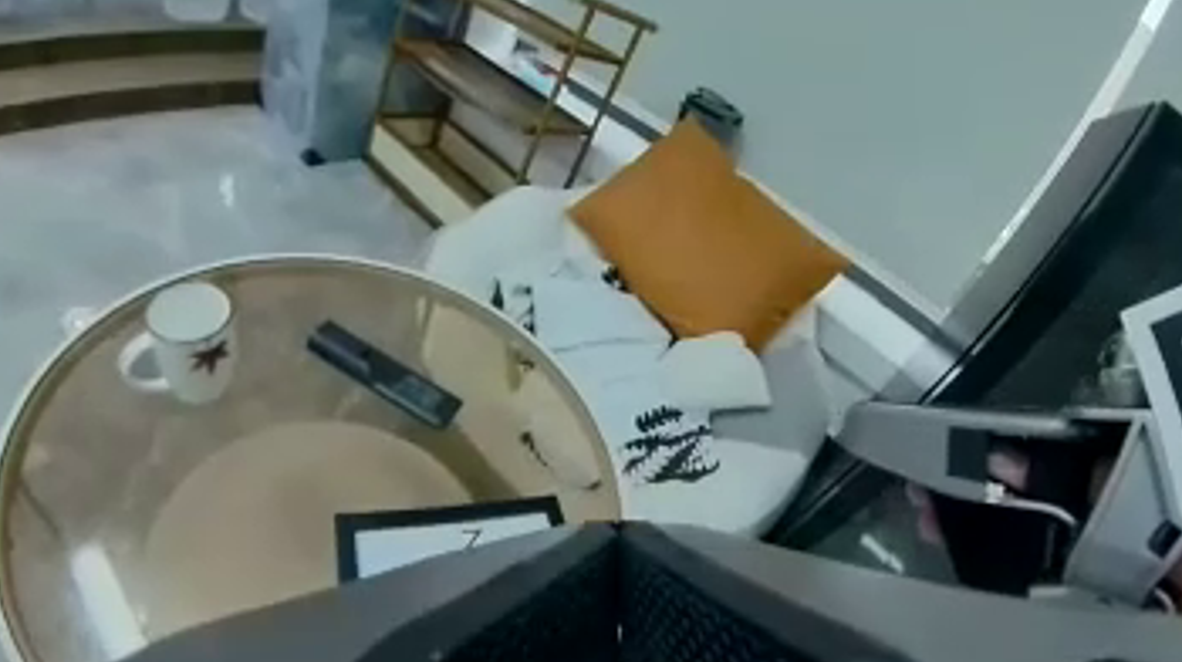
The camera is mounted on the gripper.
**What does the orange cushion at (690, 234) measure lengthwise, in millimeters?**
Probably 511 millimeters.

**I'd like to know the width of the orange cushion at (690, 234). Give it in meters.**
Roughly 0.362 meters.

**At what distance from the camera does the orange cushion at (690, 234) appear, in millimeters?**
Roughly 1117 millimeters from the viewpoint.

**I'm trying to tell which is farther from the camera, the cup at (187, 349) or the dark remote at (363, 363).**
The farther one is the dark remote.

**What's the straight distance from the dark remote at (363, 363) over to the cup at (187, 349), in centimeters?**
Roughly 17.7 centimeters.

